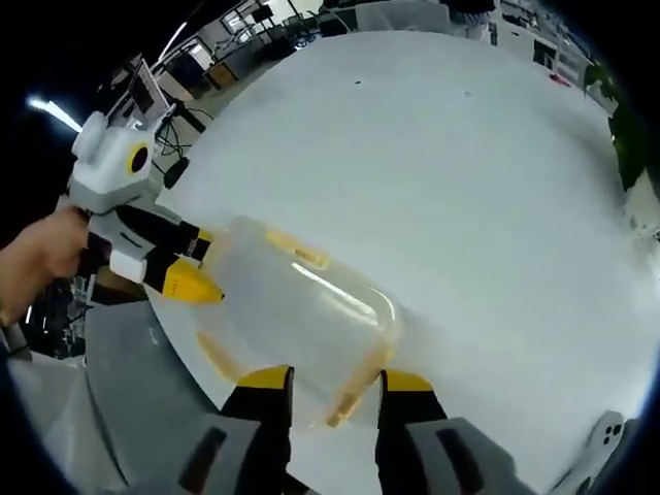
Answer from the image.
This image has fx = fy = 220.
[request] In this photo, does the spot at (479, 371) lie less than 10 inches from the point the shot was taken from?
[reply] yes
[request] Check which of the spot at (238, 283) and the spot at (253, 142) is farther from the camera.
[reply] the spot at (253, 142)
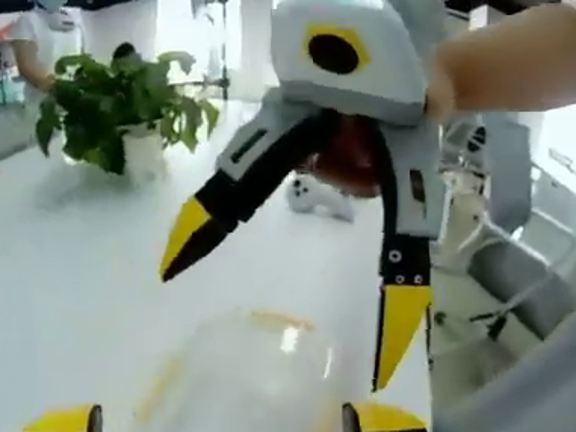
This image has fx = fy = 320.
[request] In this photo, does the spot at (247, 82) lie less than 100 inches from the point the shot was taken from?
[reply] no
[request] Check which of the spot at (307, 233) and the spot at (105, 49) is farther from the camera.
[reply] the spot at (105, 49)
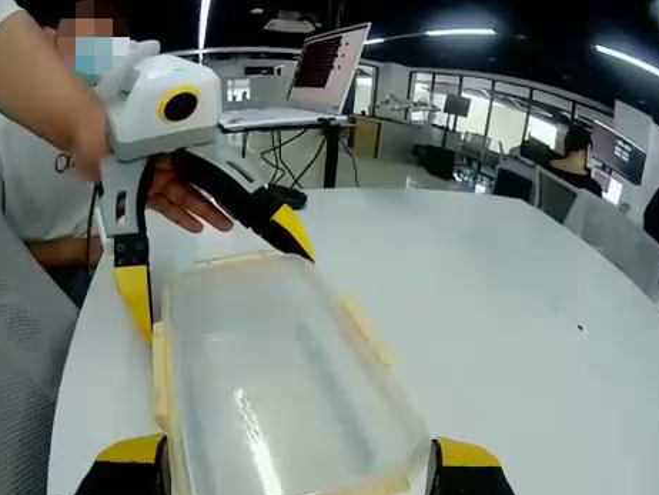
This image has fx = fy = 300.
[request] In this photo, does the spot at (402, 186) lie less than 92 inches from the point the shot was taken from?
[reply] no
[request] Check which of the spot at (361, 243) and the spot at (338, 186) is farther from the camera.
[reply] the spot at (338, 186)
